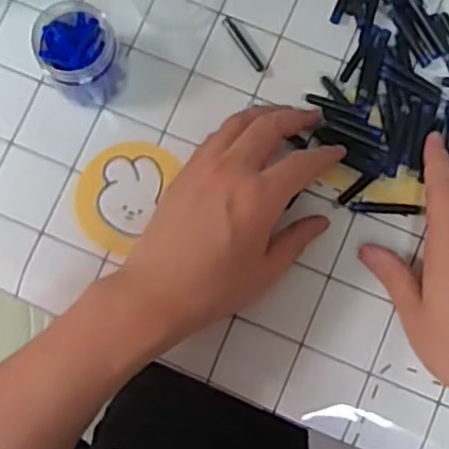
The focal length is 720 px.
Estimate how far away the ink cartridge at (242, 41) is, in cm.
50.8
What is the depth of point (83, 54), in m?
0.451
